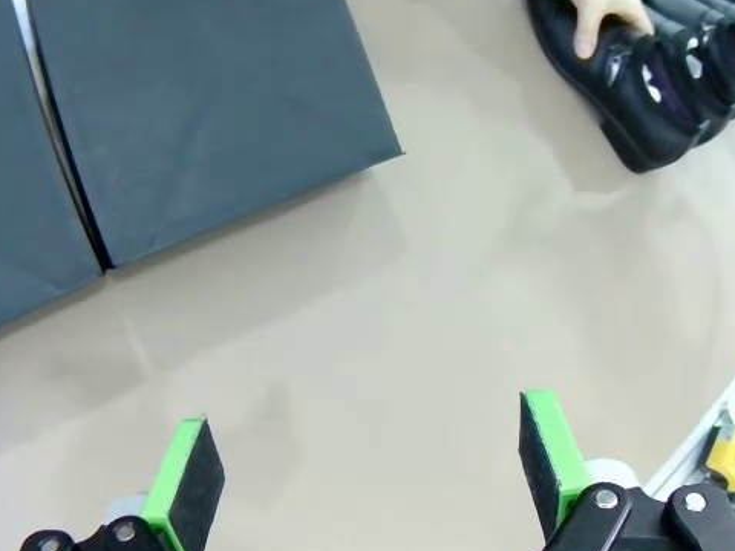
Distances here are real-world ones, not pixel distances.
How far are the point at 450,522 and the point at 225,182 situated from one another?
30.5 cm

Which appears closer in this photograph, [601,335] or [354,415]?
[354,415]

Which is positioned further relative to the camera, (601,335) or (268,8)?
(601,335)

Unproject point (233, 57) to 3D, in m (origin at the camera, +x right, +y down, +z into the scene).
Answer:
(-0.087, -0.141, 0.334)

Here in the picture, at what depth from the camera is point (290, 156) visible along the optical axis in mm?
353

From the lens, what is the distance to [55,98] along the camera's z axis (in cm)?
28.4

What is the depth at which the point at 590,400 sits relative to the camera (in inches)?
18.80

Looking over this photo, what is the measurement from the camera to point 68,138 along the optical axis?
288 mm

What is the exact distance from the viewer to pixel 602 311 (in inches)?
19.87

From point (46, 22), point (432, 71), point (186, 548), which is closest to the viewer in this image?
point (186, 548)

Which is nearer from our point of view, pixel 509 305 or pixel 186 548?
pixel 186 548

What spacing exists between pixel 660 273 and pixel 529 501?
288 millimetres

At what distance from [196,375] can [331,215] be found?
0.520 ft

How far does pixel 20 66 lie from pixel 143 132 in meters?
0.09

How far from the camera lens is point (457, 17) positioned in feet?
1.70

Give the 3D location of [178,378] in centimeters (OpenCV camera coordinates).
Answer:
(-12.9, 7.1, 36.2)

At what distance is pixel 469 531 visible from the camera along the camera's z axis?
0.41 m

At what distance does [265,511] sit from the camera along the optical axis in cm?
36.2

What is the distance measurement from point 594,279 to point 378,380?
24.4cm

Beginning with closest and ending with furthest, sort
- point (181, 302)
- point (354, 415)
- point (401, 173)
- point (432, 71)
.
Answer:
1. point (181, 302)
2. point (354, 415)
3. point (401, 173)
4. point (432, 71)

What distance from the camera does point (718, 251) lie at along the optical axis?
23.58 inches

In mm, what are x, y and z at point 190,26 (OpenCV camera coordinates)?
(-114, -160, 320)

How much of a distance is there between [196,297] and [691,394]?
1.684 ft
